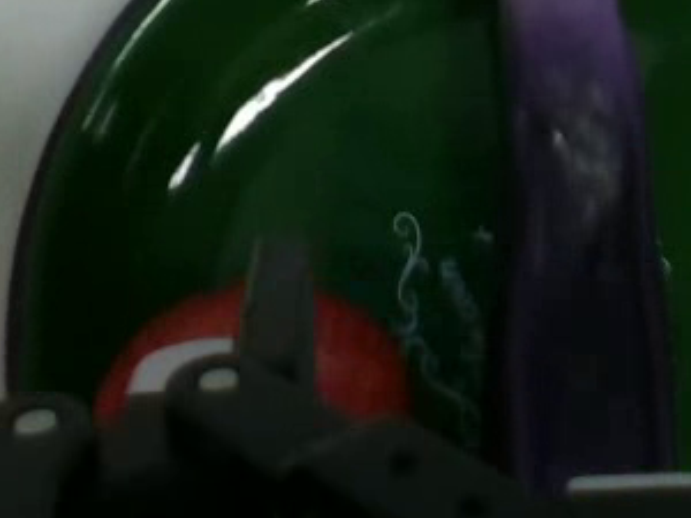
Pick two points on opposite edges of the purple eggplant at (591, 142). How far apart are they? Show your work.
True size ≈ 2.6 cm
Endpoints: (510, 148), (645, 139)
Size in pixels = sqrt((645 - 510)^2 + (148 - 139)^2) = 135 px
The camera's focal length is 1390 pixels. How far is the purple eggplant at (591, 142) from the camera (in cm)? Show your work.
Depth = focal length * true size / size in pixels = 1390 * 2.6 / 135 = 26.8 cm
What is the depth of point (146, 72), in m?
0.30
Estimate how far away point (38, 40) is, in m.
0.32
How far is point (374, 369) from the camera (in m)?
0.27
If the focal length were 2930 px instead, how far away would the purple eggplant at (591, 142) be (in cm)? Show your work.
Depth = focal length * true size / size in pixels = 2930 * 2.6 / 135 = 56.4 cm
